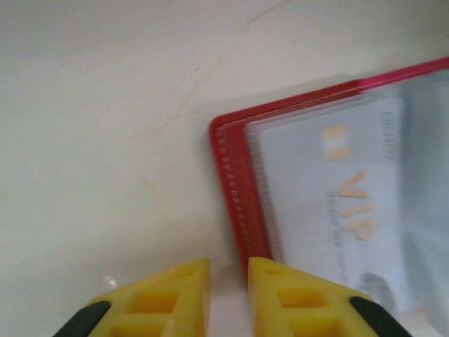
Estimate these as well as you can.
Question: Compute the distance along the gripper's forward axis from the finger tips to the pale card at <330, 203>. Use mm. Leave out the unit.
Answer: 20

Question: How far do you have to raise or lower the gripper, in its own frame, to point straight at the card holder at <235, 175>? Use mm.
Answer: up 26

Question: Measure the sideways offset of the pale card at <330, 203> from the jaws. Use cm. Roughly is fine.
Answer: right 4

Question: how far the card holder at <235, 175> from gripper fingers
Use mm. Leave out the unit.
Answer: 33

